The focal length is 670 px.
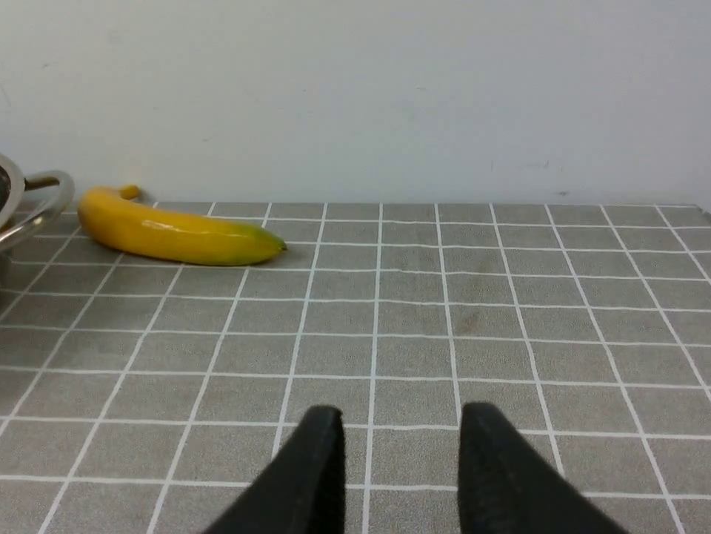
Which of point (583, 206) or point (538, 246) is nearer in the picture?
point (538, 246)

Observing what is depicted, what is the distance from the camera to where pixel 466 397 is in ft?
1.235

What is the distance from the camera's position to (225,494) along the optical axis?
0.323 m

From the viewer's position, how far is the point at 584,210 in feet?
1.888

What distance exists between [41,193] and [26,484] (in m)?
0.260

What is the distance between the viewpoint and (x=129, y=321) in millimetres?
446

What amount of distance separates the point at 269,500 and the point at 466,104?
19.95 inches

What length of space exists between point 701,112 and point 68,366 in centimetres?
50.9

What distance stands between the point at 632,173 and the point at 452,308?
241mm

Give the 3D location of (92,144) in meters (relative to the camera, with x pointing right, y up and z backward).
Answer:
(-0.225, 0.105, -0.588)

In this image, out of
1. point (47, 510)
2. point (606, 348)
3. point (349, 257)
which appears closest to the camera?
point (47, 510)

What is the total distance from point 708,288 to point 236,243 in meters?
0.338

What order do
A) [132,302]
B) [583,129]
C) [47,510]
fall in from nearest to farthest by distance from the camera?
[47,510] < [132,302] < [583,129]

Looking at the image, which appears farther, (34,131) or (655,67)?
(34,131)

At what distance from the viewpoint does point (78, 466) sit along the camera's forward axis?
34.3cm

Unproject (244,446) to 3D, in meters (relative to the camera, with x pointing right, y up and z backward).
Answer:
(-0.058, -0.093, -0.350)

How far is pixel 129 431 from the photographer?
0.361 meters

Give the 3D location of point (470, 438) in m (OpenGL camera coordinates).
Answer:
(0.018, -0.027, -0.103)

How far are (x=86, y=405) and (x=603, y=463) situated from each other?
279mm

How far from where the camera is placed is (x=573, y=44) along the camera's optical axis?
0.521 metres

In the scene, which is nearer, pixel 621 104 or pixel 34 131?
pixel 621 104

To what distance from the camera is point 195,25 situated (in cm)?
53.0

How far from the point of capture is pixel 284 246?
0.507 metres
